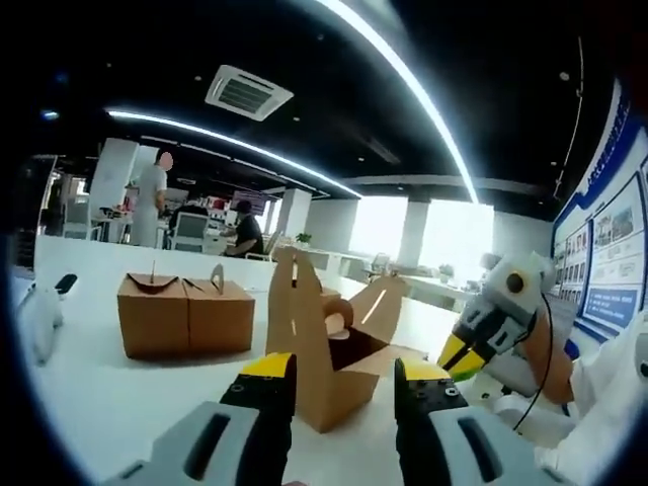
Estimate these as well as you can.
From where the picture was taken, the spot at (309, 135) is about two hundred ninety-six centimetres away.
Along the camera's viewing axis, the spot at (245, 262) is one hundred centimetres out.
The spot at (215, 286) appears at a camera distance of twenty-seven centimetres.
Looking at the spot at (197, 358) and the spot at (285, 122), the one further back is the spot at (285, 122).
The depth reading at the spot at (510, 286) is eighteen centimetres.
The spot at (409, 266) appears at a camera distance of four hundred forty centimetres.
